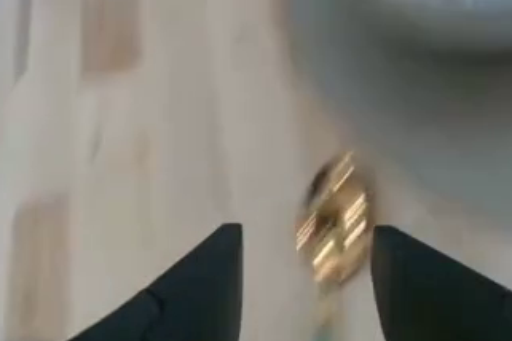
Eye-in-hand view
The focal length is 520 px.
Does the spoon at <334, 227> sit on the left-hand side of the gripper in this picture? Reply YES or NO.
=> NO
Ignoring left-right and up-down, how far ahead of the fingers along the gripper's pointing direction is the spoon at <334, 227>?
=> 119 mm forward.
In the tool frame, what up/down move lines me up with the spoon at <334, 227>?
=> 60 mm down.
